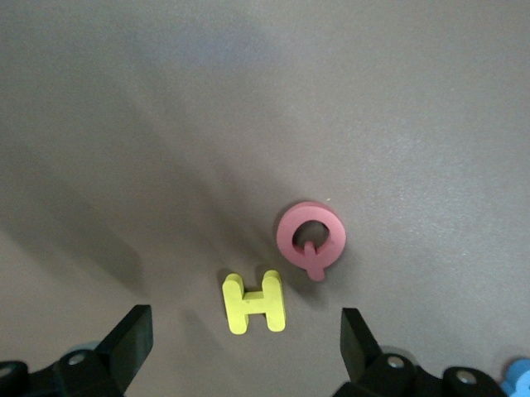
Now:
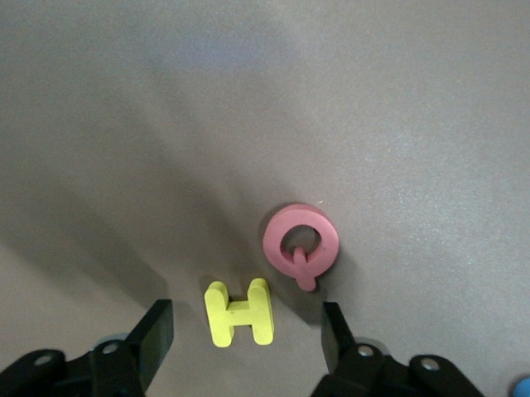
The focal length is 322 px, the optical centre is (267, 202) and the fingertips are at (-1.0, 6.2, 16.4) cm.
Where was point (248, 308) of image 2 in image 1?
[262, 298]
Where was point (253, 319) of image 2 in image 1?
[267, 308]
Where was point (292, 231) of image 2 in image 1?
[303, 226]
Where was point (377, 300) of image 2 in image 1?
[380, 289]
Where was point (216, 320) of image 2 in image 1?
[233, 309]
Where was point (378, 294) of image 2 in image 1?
[381, 284]
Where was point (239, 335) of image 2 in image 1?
[254, 322]
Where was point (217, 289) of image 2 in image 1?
[234, 281]
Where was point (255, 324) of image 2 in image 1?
[269, 312]
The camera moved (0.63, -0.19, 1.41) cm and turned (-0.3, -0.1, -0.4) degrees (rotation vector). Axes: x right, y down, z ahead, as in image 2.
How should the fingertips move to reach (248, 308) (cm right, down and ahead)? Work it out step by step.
Match in image 1: (262, 298)
Lens distortion: small
Corrected for the turn = (262, 298) rotated by (0.3, 0.1, 0.4) degrees = (262, 296)
Parallax in x = 262 - 248 = 14 px
Pixels from centre = 262 - 267 = -5 px
Depth = (focal length × move right - pixels from centre × move ahead) / parallax = (322 × 0.63 - (-5) × 1.41) / 14 = (202.86 - (-7.05)) / 14 = 209.91 / 14 = 15.0 cm
Right of the camera = (x - centre x) × depth / focal length = (248 - 267) × 15.0 / 322 = -0.9 cm
Down from the camera = (y - centre y) × depth / focal length = (308 - 202) × 15.0 / 322 = 4.9 cm
From the fingertips = (right, down, depth) - fingertips = (-0.9, 4.9, 15.0) - (-1.0, 6.2, 16.4) = (0.1, -1.3, -1.4) cm
Is that point where the fingertips would close? maybe
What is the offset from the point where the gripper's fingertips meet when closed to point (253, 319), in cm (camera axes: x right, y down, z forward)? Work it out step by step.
Match in image 1: (267, 308)
Lens distortion: small
Corrected for the turn = (267, 308) rotated by (0.3, 0.1, 0.4) degrees = (267, 306)
Parallax in x = 267 - 253 = 14 px
Pixels from centre = 267 - 267 = 0 px
Depth = (focal length × move right - pixels from centre × move ahead) / parallax = (322 × 0.63 - 0 × 1.41) / 14 = (202.86 - 0) / 14 = 202.86 / 14 = 14.5 cm
Right of the camera = (x - centre x) × depth / focal length = (253 - 267) × 14.5 / 322 = -0.6 cm
Down from the camera = (y - centre y) × depth / focal length = (319 - 202) × 14.5 / 322 = 5.3 cm
From the fingertips = (right, down, depth) - fingertips = (-0.6, 5.3, 14.5) - (-1.0, 6.2, 16.4) = (0.4, -0.9, -1.9) cm
Is that point where the fingertips would close? maybe
